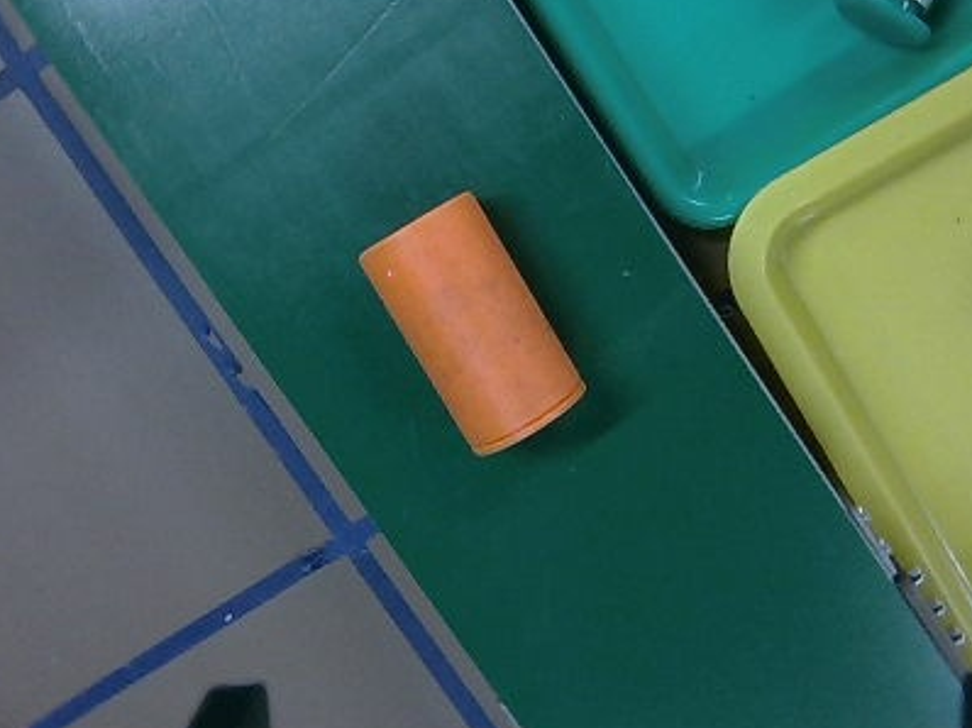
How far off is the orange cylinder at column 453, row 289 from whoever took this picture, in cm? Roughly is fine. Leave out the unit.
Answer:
38
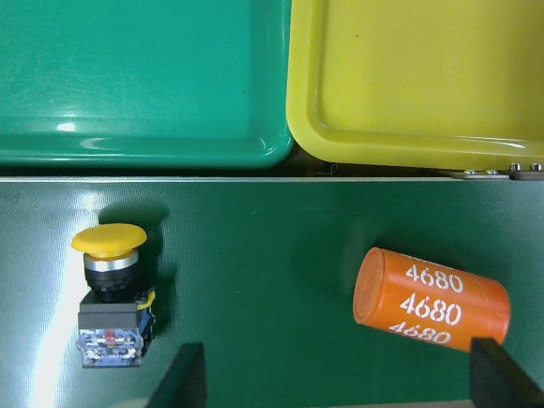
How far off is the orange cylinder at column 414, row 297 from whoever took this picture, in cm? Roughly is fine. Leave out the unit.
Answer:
24
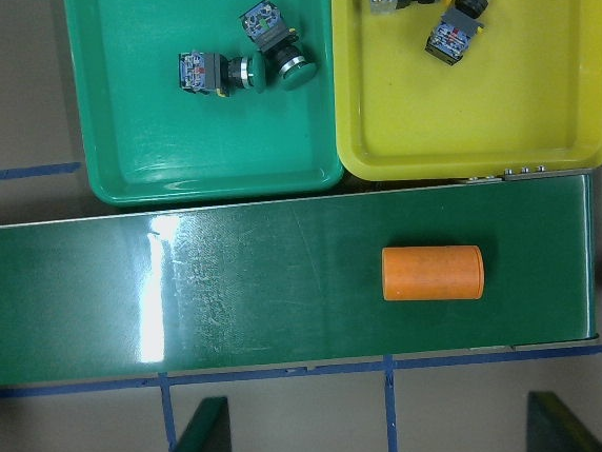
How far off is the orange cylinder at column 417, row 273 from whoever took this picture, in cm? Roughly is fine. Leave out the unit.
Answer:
41
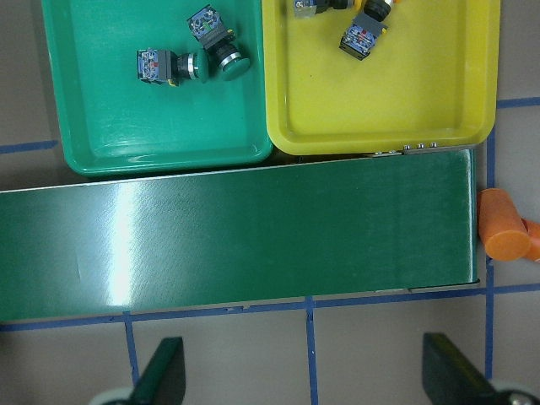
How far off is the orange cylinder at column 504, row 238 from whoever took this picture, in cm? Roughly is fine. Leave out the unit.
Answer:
43
